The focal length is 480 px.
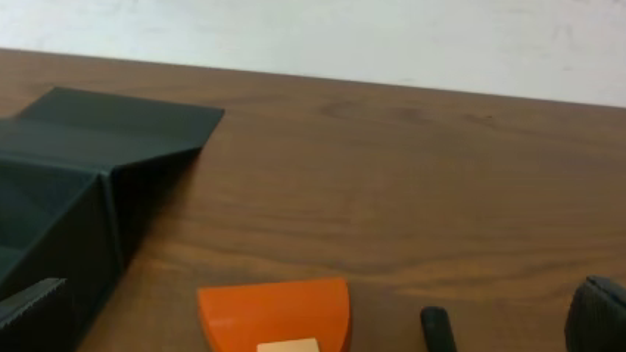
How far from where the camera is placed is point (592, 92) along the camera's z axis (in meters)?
0.597

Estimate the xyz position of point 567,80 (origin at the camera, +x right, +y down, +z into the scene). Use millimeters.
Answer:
(314, -118, 589)

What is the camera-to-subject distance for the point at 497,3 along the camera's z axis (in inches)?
21.24

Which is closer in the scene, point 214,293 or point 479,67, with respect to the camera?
point 214,293

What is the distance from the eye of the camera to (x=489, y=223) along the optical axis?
1.313ft

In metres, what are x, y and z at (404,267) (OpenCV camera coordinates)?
(0.065, 0.065, 0.349)

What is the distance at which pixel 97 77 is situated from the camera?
553mm

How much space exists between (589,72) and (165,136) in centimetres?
50.4

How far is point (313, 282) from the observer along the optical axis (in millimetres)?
318

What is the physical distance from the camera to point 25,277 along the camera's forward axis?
21.8cm

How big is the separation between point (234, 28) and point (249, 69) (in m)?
0.056

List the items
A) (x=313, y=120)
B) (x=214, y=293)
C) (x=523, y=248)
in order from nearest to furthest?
(x=214, y=293)
(x=523, y=248)
(x=313, y=120)

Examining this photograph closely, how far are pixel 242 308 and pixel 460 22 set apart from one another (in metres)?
0.425

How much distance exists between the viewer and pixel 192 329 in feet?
0.950

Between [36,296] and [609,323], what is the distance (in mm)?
95

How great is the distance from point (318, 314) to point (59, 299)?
0.224 meters

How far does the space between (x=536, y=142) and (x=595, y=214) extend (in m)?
0.120

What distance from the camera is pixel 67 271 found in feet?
0.822

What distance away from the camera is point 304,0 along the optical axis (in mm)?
542

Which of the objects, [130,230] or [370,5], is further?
[370,5]

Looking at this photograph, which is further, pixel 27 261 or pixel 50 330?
pixel 27 261

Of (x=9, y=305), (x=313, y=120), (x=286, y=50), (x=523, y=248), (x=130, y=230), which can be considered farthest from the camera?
(x=286, y=50)

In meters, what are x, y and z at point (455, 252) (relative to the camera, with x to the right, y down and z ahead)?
(0.107, 0.057, 0.366)
